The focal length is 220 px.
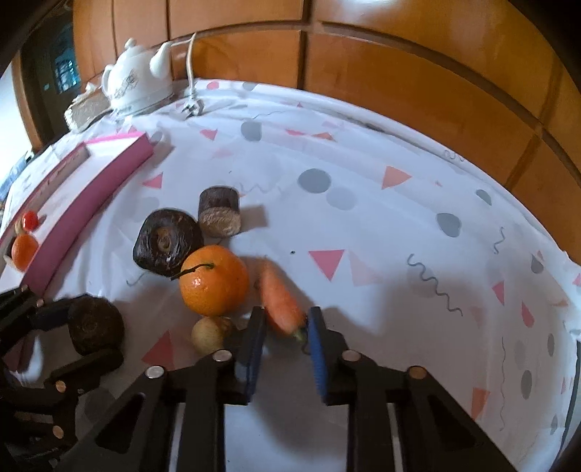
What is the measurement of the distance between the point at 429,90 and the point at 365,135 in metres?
0.135

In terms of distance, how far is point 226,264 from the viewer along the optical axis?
0.116m

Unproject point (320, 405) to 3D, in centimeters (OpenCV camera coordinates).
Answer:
(1.9, 8.4, 10.1)

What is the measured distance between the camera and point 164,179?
0.642 feet

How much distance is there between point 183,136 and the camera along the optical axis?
9.40 inches

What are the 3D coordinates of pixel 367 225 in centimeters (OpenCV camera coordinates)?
(6.9, -2.3, 17.8)

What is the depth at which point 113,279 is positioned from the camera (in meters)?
0.130

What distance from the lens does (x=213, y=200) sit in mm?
142

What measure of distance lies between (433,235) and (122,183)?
316 millimetres

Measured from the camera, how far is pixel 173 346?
4.42 inches

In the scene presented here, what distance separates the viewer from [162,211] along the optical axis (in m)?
0.135

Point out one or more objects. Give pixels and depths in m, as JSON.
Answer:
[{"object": "small yellow-green fruit", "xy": [209, 332], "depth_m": 0.101}, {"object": "carrot", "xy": [280, 300], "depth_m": 0.120}]

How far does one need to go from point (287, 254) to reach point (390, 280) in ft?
0.256

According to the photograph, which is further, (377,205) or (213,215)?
(377,205)

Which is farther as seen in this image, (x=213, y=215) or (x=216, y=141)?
(x=216, y=141)

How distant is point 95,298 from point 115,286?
0.086 feet

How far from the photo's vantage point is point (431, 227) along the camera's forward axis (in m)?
0.176

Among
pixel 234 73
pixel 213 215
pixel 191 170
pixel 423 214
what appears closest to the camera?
pixel 213 215
